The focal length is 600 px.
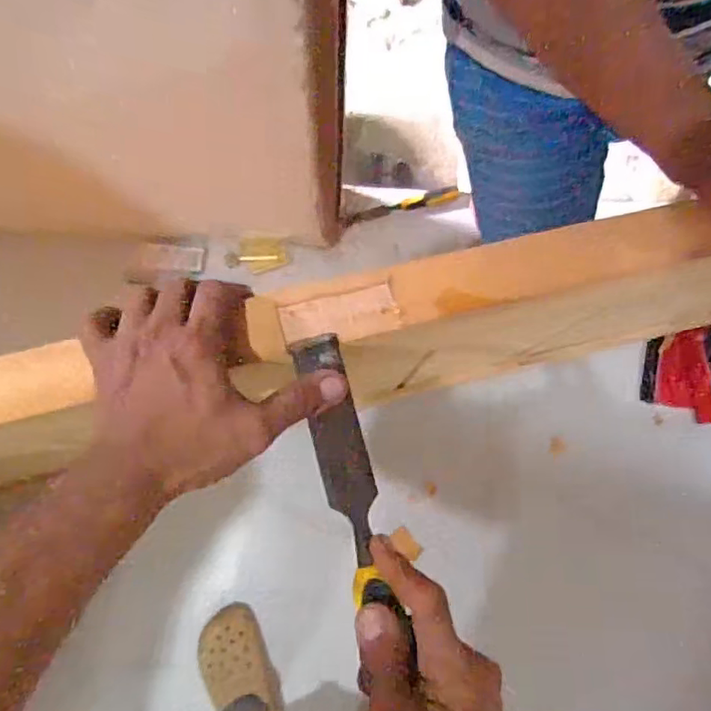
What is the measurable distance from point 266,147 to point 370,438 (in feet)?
1.991

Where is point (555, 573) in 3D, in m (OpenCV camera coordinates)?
(0.396, 0.431, 1.170)

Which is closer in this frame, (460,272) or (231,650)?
(460,272)

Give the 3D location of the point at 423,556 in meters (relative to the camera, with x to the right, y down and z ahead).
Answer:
(0.137, 0.398, 1.184)

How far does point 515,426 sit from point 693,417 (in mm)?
377

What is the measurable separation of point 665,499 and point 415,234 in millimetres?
740

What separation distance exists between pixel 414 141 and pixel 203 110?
0.511 metres

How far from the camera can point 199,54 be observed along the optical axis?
1.060m

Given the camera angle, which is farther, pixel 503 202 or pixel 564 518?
pixel 564 518

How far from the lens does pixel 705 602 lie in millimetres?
1099

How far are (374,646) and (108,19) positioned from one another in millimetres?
1035

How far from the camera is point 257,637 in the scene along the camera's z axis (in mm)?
1114

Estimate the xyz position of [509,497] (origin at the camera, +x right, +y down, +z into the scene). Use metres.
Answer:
(0.306, 0.282, 1.180)

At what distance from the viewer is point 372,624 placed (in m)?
0.337

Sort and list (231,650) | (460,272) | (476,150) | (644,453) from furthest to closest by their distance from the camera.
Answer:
(644,453), (231,650), (476,150), (460,272)

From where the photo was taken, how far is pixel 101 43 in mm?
990

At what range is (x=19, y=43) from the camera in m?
0.928

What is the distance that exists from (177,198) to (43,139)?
24.2 centimetres

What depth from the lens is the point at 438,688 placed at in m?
0.313

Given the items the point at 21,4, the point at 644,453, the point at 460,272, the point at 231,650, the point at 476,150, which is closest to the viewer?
the point at 460,272

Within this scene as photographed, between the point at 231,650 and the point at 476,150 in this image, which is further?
the point at 231,650

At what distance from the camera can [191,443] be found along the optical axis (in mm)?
338

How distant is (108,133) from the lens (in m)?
1.079
